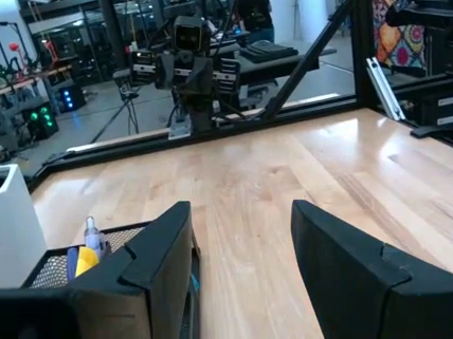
How much farther forward along the gripper's axis is the blue pen located at (x=73, y=252) than the fingertips?
Roughly 11.7 centimetres

right shift needed to reach the blue pen located at (x=73, y=252)? Reply YES or NO.
NO

Relative to the claw's center line in the wrist camera, how far up or down is the blue pen located at (x=73, y=252)?
Down by 10.2 centimetres

